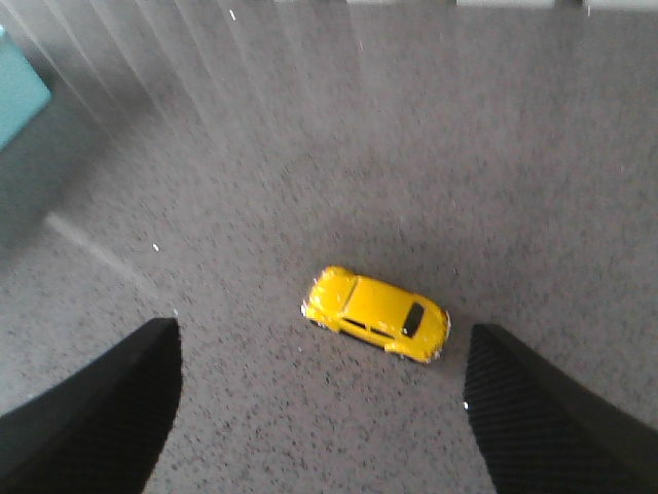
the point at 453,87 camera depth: 0.501 m
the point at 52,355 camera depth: 0.456 m
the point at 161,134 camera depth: 0.561 m
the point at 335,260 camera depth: 0.434 m
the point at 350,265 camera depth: 0.429 m
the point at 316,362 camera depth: 0.393 m
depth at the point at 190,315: 0.437 m
